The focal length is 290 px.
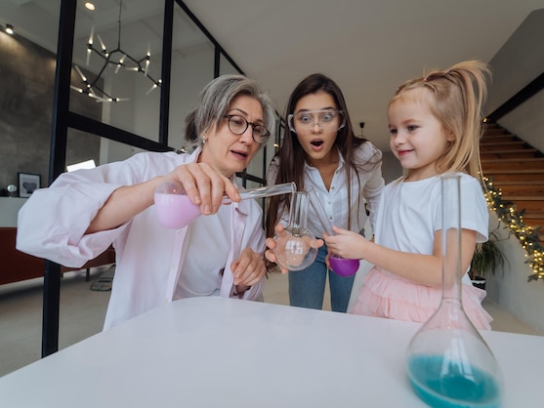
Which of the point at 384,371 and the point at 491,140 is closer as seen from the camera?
the point at 384,371

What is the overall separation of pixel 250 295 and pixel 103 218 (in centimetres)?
54

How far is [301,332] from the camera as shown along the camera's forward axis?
1.85 ft

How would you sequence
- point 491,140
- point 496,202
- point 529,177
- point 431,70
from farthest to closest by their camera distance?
point 491,140, point 529,177, point 496,202, point 431,70

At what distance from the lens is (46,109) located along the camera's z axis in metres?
4.27

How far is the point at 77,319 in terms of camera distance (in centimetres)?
248

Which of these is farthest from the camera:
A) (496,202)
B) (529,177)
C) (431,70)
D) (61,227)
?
(529,177)

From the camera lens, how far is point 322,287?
4.91ft

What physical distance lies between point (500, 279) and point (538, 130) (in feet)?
9.29

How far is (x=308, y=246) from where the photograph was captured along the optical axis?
0.76 metres

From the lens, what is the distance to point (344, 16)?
2.75 m

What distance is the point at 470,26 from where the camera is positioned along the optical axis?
2945mm

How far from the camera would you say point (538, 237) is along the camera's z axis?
241 cm

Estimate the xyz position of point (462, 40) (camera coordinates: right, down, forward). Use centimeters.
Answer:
(216, -185, 318)

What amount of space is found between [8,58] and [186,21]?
2671mm

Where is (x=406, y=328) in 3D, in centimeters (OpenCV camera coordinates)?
(28, 26, 59)

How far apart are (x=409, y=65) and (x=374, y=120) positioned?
2244 millimetres

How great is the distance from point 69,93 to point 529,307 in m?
3.73

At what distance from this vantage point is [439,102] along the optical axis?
86 cm

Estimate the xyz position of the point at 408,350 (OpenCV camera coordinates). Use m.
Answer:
(0.19, 0.20, 0.39)

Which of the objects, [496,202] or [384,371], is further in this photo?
[496,202]

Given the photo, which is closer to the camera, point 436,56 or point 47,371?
point 47,371

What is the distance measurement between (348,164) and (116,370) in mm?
1152
